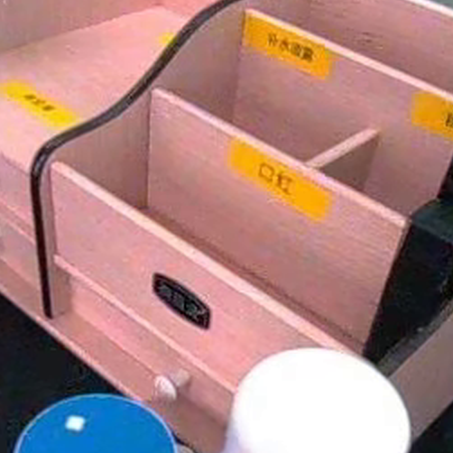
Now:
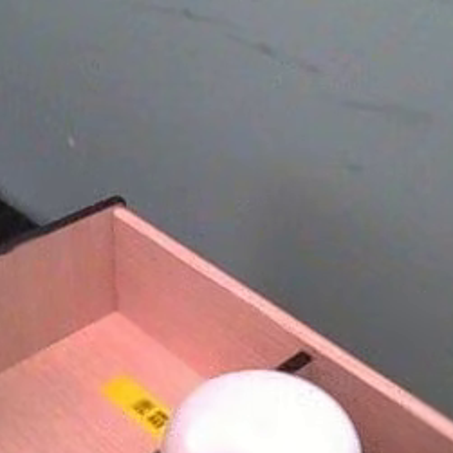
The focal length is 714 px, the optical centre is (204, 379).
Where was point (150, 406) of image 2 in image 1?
hidden
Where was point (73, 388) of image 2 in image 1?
[134, 38]
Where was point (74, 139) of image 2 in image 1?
out of view
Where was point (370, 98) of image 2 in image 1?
out of view
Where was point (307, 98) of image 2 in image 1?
out of view
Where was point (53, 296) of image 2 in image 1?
out of view
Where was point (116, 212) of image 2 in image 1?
out of view
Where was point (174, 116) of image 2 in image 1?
out of view
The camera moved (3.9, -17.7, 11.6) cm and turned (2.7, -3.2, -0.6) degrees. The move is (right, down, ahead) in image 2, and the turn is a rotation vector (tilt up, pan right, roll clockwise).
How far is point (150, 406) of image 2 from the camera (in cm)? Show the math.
In image 1: hidden, so can't triangulate
Depth by eye ≈ 28.5 cm
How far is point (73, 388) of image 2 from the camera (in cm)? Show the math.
In image 1: (134, 38)
Lens distortion: small
Corrected for the turn = (134, 38) rotated by (-2.7, 3.2, 0.6) degrees = (178, 79)
Disparity in y = 79 - 388 = -309 px
Pixels from centre = 79 - 379 = -300 px
Depth = (focal length · move down - pixels from centre · move ahead) / disparity = (714 · (-17.7) - (-300) · 11.6) / (-309) = (-12637.8 - (-3480)) / (-309) = -9157.8 / (-309) = 29.6 cm
